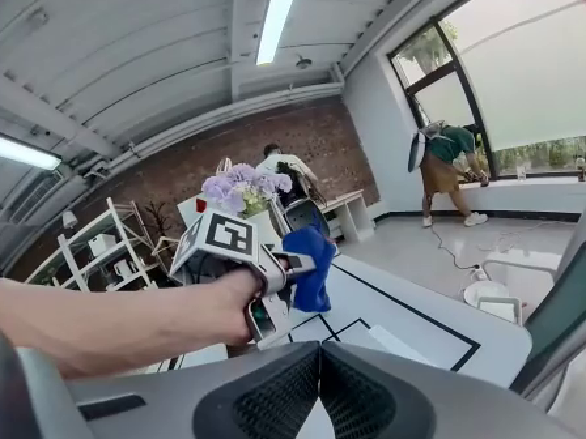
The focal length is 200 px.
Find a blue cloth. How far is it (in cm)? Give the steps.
Position in the image: (305, 242)
Edges: (310, 226), (310, 311)
Span in the image = 311 - 226 = 85 px
Actual span ~ 14.9 cm
Depth = focal length * actual span / span in the image = 200 * 14.9 / 85 = 35.1 cm
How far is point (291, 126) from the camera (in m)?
2.93
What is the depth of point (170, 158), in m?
2.36
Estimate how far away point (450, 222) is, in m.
2.33
